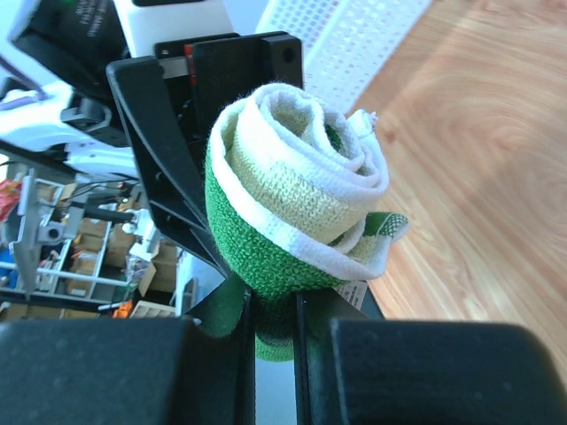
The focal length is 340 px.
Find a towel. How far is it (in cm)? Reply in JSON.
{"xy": [298, 179], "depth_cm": 8.9}
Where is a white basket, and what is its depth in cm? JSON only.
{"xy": [349, 37], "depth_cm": 37.3}
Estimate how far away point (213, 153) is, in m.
0.10
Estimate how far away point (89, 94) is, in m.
0.25
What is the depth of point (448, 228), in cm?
28.2
